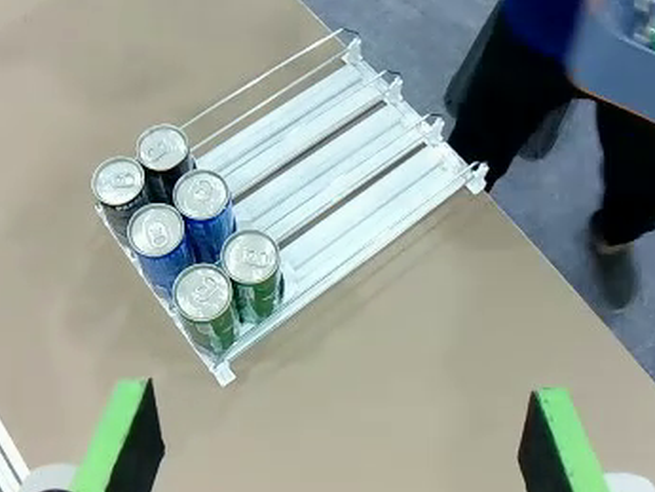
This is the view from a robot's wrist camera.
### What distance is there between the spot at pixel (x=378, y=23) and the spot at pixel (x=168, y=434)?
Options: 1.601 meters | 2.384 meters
1.601 meters

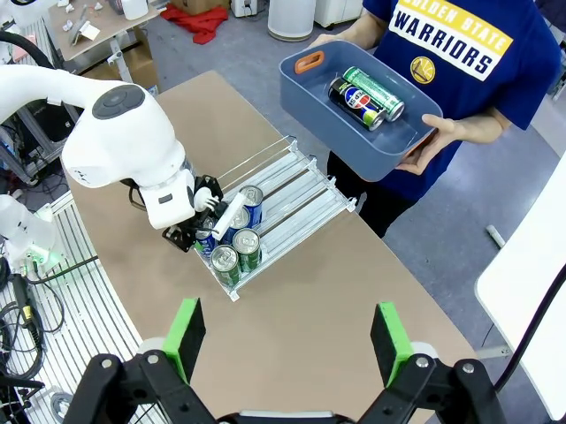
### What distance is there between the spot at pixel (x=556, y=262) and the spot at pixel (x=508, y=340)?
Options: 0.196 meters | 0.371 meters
0.371 meters

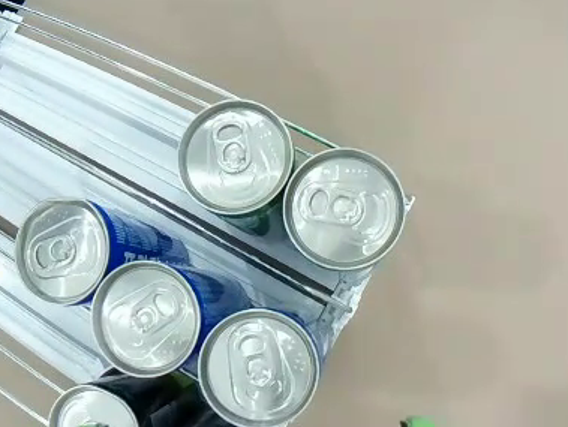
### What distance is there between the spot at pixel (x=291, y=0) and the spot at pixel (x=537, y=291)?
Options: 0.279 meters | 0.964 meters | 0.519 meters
0.279 meters

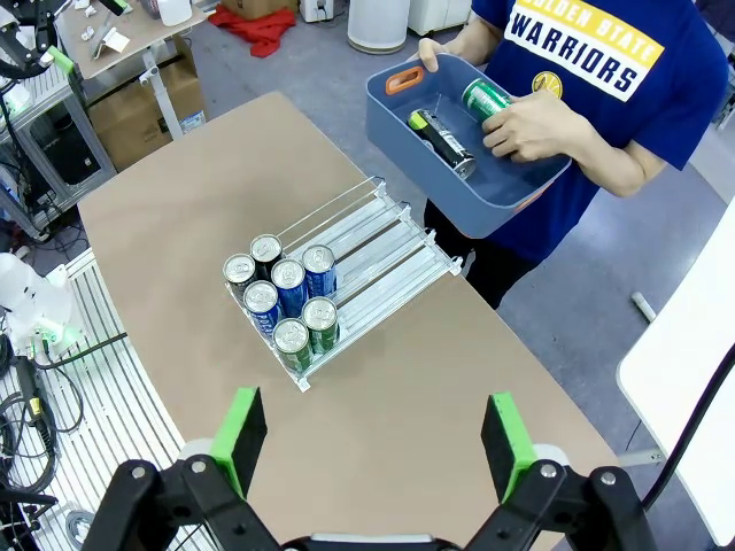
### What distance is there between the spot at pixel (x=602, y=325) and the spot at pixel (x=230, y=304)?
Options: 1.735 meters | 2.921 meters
1.735 meters

